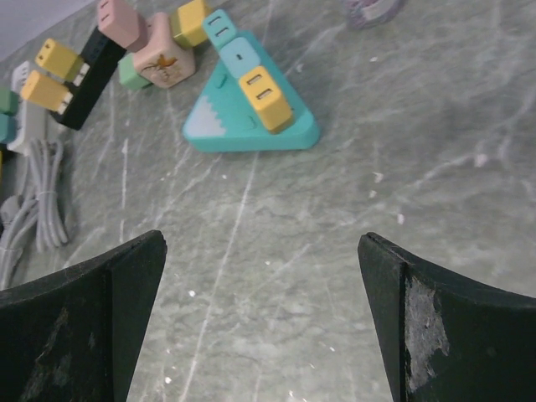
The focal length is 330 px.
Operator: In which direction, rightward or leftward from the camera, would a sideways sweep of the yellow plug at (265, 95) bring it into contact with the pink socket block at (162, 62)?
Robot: leftward
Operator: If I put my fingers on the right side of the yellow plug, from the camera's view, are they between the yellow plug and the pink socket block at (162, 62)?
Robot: no
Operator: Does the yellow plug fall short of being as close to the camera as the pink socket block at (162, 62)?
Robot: no
